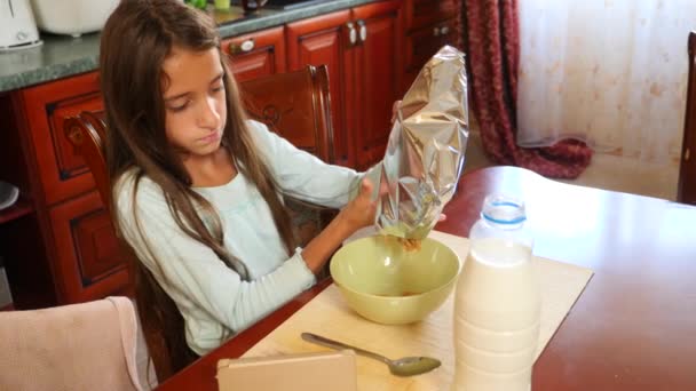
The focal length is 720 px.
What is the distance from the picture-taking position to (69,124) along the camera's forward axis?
1.04m

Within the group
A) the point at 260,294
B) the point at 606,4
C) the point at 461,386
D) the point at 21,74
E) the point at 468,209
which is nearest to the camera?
the point at 461,386

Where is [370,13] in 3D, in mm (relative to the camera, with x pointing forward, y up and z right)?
(2564, 648, 79)

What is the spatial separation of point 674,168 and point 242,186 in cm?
220

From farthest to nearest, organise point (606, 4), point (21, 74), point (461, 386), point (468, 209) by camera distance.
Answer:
point (606, 4) → point (21, 74) → point (468, 209) → point (461, 386)

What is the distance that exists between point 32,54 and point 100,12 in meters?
0.24

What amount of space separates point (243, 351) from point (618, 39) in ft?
7.80

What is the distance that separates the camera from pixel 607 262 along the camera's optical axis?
0.97 meters

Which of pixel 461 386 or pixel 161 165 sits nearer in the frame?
pixel 461 386

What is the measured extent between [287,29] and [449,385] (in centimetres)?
171

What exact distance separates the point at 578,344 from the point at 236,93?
0.64m

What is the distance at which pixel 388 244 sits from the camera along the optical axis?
0.97 metres

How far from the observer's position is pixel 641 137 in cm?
284

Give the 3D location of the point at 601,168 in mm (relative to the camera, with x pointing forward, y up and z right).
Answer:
(2914, 109, 1023)

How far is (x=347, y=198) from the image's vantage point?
4.03 ft

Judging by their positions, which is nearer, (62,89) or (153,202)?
(153,202)

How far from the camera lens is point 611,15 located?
8.94 ft

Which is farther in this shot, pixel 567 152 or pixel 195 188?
pixel 567 152

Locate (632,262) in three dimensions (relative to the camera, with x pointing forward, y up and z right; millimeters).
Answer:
(961, -89, 379)

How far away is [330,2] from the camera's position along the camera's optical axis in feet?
7.79

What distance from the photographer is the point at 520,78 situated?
299 cm

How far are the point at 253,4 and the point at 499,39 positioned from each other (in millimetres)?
1117

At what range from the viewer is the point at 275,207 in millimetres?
1171
